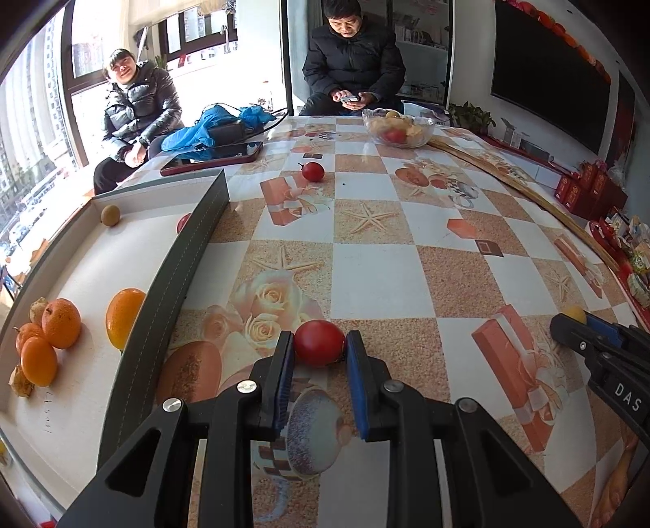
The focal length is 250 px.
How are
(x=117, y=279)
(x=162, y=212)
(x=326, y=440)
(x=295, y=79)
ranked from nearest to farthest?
(x=326, y=440)
(x=117, y=279)
(x=162, y=212)
(x=295, y=79)

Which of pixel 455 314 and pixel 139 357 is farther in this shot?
pixel 455 314

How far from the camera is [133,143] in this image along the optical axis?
90.8 centimetres

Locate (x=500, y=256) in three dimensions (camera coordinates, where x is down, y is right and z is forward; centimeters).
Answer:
(-1.7, 15.6, 17.4)

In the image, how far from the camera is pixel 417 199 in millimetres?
230

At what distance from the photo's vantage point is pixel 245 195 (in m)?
0.240

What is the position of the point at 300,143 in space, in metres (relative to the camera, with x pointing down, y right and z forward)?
(-0.209, -0.030, 0.353)

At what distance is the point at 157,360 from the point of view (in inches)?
4.44

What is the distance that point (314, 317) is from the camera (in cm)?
14.1

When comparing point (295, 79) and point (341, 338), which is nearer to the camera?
point (341, 338)

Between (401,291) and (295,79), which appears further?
(295,79)

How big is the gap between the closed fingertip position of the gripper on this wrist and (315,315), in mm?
17

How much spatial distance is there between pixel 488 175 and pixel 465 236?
213 mm

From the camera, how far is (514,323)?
0.427 ft

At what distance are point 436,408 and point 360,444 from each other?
47mm

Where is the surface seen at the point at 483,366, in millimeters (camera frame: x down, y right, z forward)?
(51, 93, 113)

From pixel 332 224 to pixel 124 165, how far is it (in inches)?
56.62

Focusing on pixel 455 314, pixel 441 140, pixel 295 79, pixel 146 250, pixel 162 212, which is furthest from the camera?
pixel 295 79

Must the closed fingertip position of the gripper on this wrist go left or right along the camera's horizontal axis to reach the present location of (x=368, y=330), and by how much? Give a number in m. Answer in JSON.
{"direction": "right", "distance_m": 0.027}

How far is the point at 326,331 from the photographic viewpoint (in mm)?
112

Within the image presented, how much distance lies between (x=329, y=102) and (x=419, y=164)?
37.72 inches

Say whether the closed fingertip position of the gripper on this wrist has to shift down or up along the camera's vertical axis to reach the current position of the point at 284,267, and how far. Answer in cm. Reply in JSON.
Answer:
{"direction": "up", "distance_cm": 4.1}

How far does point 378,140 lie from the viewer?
0.356 meters

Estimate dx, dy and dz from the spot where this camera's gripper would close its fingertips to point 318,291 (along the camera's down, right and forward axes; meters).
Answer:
(-0.026, 0.000, 0.023)

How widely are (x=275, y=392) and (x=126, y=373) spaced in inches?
2.96

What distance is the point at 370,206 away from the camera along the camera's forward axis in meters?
0.219

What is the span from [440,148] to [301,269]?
1.221ft
